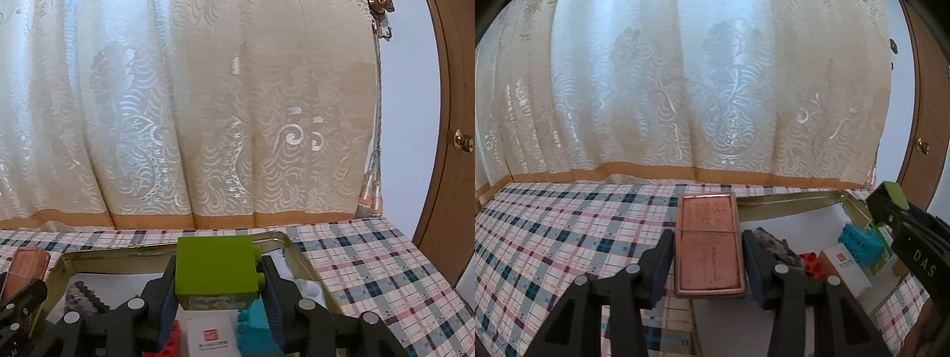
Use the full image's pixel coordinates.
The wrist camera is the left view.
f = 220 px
The plaid cloth at (379, 273) lies at a distance from the turquoise studded brick at (254, 331) of about 22.3 cm.
The camera is separated from the lime-green block at (215, 267) by 10.0 cm.
Measured from the camera, the farther of the plaid cloth at (379, 273) and the turquoise studded brick at (254, 331) is the plaid cloth.
The lime-green block at (215, 267) is roughly 3.9 cm across.
